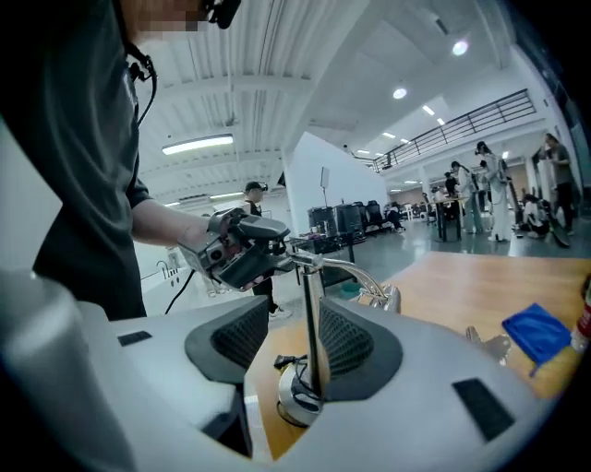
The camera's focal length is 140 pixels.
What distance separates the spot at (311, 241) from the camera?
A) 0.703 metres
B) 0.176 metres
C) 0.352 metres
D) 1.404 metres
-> D
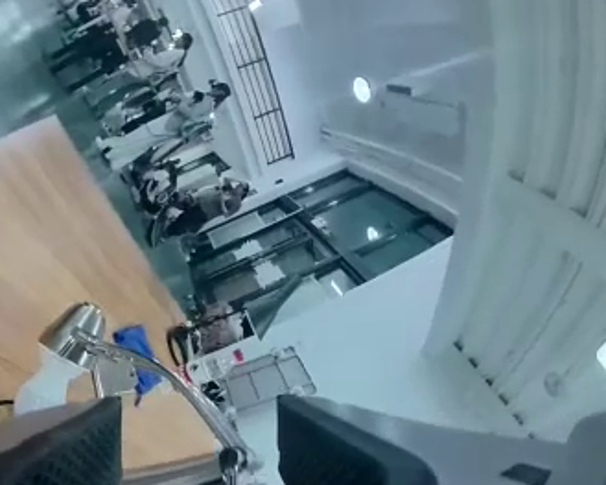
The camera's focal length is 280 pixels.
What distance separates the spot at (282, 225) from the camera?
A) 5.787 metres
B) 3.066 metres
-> A
